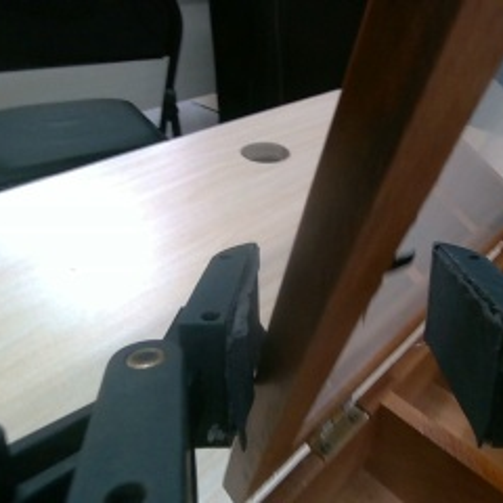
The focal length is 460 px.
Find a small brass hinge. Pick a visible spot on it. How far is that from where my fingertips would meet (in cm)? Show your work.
Where the fingertips would meet: at (338, 281), depth ≈ 11.4 cm
Small brass hinge: at (334, 434), depth ≈ 15.7 cm
Ahead = object depth − fingertip depth = 15.7 − 11.4 = 4.3 cm
Right of the fingertips ≈ 0.2 cm
Down from the fingertips ≈ 5.6 cm
Distance = √(ahead² + right² + down²) = √(4.3² + 0.2² + 5.6²) = 7.1 cm
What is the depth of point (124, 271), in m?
0.298
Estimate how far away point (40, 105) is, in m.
1.133
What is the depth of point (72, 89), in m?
1.463
